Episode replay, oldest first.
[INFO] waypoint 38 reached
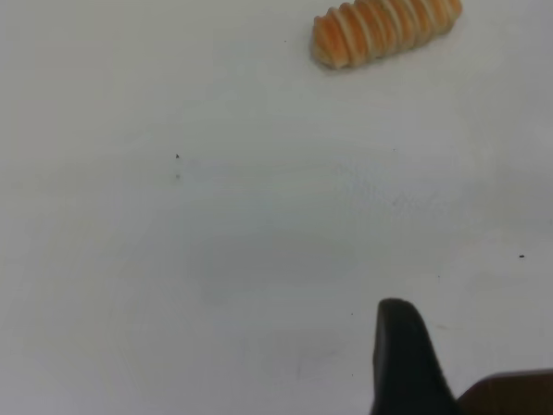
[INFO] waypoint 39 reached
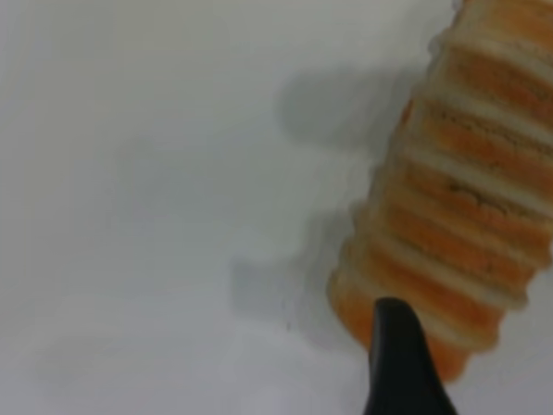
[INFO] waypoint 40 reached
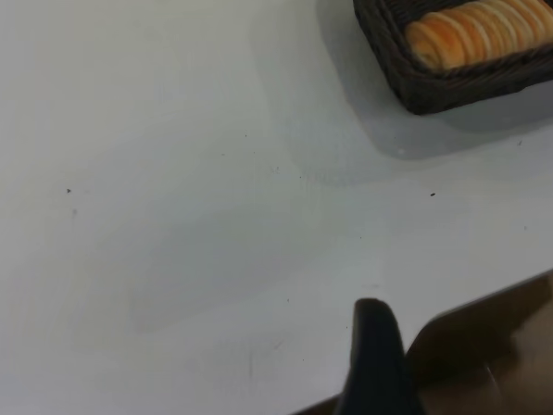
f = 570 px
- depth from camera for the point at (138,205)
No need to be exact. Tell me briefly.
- About 18 inches.
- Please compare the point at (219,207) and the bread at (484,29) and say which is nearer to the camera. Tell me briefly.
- The bread at (484,29), I think.
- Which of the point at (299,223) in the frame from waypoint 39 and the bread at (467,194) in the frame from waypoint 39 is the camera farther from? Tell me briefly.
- The point at (299,223) in the frame from waypoint 39, I'd say.
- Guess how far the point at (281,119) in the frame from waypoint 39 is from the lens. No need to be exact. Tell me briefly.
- It's roughly 9 inches from the lens.
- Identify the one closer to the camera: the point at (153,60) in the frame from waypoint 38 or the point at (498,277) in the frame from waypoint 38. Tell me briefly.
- The point at (498,277) in the frame from waypoint 38 is closest.
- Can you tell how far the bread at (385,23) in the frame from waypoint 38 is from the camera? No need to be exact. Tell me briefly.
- I'd estimate 20 inches.
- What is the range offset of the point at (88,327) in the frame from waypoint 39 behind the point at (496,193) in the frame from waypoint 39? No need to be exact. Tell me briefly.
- By about 3 inches.
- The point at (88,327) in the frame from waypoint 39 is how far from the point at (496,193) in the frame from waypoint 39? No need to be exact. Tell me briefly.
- That's roughly 7 inches.
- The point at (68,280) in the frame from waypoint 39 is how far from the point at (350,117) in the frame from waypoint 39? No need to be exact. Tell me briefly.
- About 6 inches.
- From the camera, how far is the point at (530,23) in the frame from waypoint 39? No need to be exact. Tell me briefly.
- 7 inches or so.
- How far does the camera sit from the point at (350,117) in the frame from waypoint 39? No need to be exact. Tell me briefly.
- It's 9 inches away.
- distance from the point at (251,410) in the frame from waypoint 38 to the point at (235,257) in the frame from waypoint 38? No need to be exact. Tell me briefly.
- Estimated: 5 inches.
